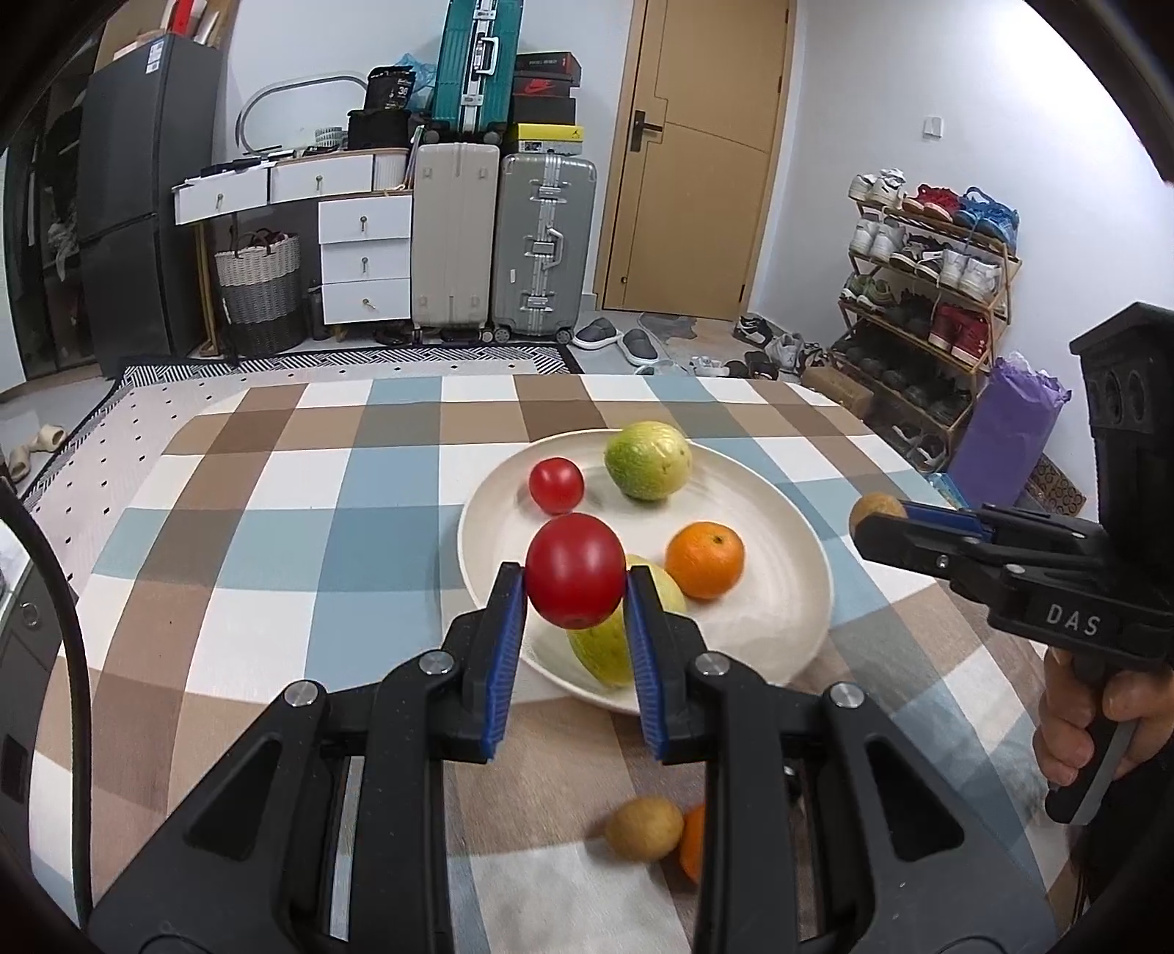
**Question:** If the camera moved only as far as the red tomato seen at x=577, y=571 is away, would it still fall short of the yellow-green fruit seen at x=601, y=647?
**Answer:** yes

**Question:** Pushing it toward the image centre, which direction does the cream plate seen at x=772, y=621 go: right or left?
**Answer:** left

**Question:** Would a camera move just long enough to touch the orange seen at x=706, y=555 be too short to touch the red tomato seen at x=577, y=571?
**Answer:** no

